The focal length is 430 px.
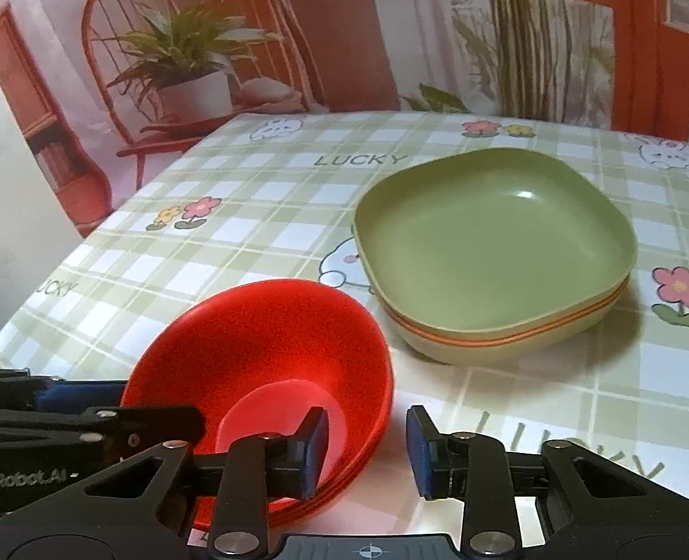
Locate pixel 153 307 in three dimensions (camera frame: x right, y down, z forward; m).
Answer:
(-0.150, 0.020, 0.318)

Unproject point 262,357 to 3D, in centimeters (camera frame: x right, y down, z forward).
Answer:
(-3.7, 3.4, 19.0)

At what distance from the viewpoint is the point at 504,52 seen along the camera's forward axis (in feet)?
1.491

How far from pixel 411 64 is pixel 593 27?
0.242 metres

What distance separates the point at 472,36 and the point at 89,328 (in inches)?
20.24

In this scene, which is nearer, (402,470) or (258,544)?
(258,544)

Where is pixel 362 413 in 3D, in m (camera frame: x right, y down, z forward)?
(0.007, 0.051, 0.161)

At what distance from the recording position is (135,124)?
0.732 metres

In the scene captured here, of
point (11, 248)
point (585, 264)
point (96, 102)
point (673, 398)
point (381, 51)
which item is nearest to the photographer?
point (673, 398)

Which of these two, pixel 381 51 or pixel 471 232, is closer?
pixel 471 232

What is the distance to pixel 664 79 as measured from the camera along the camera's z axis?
36.1cm

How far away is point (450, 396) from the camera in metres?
0.206

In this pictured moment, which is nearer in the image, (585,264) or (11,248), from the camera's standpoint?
(585,264)

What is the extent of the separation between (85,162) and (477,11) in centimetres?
81.9

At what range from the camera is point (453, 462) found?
90mm

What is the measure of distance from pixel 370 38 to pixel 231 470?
56.5 cm

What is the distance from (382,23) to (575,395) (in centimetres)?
49.5

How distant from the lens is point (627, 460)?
0.507ft

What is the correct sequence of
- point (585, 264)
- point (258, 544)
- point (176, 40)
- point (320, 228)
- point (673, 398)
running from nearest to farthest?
point (258, 544), point (673, 398), point (585, 264), point (320, 228), point (176, 40)

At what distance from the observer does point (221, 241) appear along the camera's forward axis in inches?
14.34

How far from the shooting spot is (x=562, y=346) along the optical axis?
21.1 centimetres

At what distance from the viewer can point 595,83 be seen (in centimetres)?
41.8

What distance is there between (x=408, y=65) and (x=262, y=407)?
49.7cm
